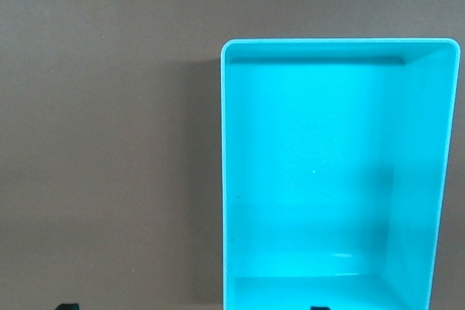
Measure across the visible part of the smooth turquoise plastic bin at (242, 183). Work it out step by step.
Actual span ≈ 25.7 cm
Edges: (222, 183), (444, 181)
Span in pixels = √((444 - 222)² + (183 - 181)²) = 222 px
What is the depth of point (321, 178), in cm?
51.3
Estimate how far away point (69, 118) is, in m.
0.493
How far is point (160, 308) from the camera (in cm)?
55.1
